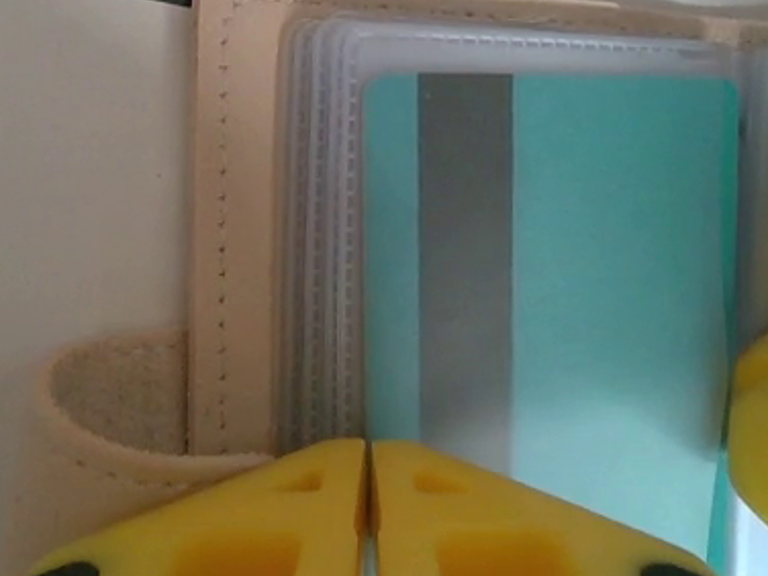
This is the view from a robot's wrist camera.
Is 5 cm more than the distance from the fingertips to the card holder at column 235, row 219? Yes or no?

Yes

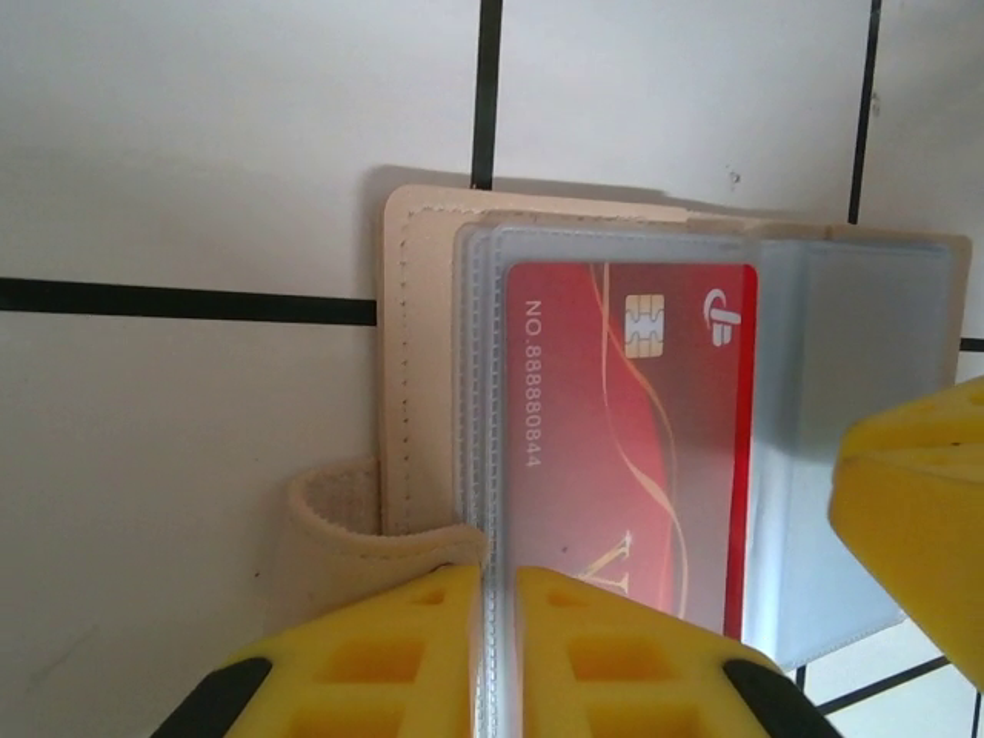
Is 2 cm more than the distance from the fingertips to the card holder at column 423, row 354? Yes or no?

No

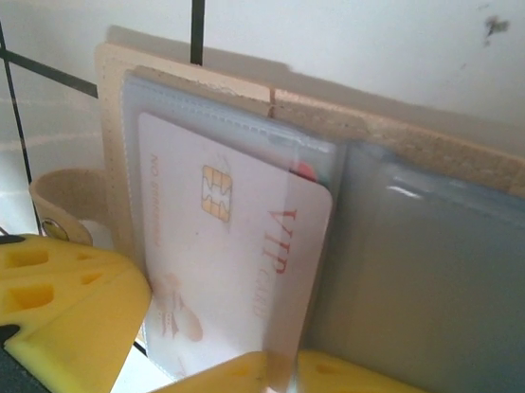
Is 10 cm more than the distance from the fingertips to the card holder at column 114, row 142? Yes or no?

Yes

